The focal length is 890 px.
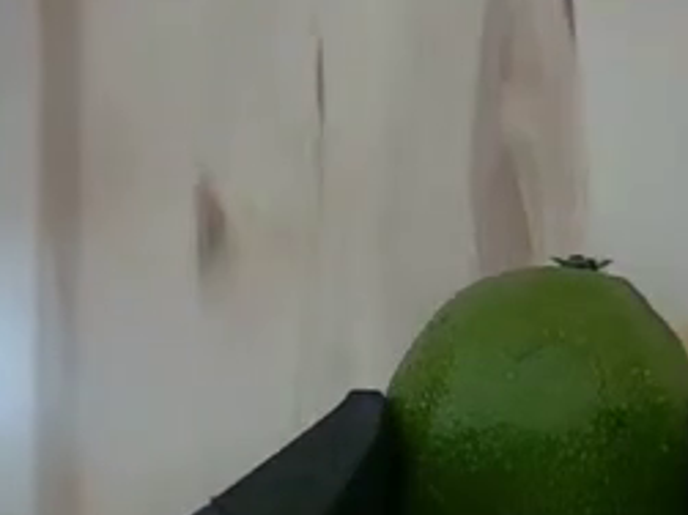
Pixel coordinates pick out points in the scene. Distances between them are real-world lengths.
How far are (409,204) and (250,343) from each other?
0.151 feet

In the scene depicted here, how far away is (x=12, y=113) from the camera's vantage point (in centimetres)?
23.2

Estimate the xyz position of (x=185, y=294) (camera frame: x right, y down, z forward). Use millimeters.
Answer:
(-34, 8, 204)

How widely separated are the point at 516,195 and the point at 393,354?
4.1 centimetres

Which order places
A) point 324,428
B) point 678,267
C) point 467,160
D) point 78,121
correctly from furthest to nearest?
point 78,121 → point 467,160 → point 678,267 → point 324,428

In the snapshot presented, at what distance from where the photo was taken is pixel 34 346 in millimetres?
219

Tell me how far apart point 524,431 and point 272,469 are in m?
0.03

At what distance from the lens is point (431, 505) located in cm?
9.8

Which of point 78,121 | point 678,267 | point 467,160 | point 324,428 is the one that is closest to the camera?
point 324,428

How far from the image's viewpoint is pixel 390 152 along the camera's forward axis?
0.19 metres

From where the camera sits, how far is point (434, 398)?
10.1 centimetres

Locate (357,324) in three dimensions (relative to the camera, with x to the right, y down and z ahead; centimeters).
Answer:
(0.3, 1.4, 18.5)

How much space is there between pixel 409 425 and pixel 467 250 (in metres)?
0.08

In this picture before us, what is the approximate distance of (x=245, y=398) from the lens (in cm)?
19.4

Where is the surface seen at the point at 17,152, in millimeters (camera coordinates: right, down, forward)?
(-78, -26, 229)

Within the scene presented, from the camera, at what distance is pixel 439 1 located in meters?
0.19

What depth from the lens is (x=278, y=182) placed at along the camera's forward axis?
0.648 ft

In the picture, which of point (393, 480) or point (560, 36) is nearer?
point (393, 480)

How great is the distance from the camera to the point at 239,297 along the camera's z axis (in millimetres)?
198

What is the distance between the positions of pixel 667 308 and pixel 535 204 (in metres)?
0.03

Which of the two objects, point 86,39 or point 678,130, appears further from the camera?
point 86,39

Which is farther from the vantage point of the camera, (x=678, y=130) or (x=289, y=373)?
(x=289, y=373)

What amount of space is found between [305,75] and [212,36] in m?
0.03
